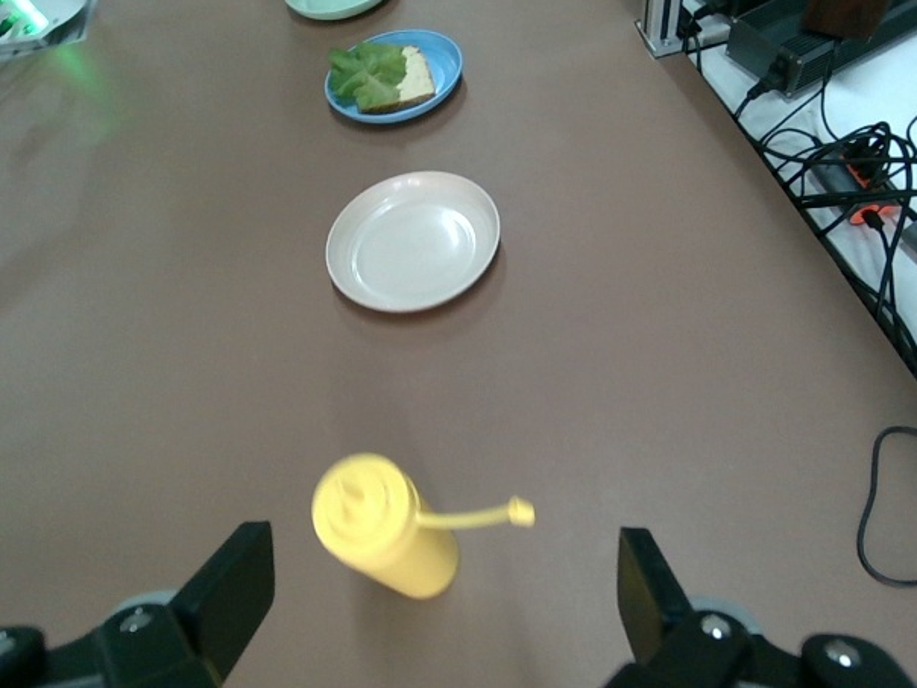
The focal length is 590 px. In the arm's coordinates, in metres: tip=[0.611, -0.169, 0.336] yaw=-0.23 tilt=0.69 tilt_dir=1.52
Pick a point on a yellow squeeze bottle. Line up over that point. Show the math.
Yellow squeeze bottle: pixel (375, 524)
Where the gripper would land: (537, 638)
Offset right in the picture ≈ -0.079 m
Offset up in the picture ≈ 0.047 m
Picture right, in the arm's axes = (cos(yaw), sin(yaw)) = (cos(-0.23), sin(-0.23)) = (0.974, -0.228)
Picture up, in the arm's axes = (-sin(yaw), cos(yaw)) = (0.228, 0.974)
Move = offset right · picture right + offset up · picture up = -0.079 · (0.974, -0.228) + 0.047 · (0.228, 0.974) = (-0.066, 0.064) m
New position = tip + move = (0.611, -0.169) + (-0.066, 0.064) = (0.545, -0.105) m
Distance to move = √((-0.066)² + 0.064²) = 0.092 m
Already lined up (within 0.02 m)? 0.092 ≥ 0.02, so no
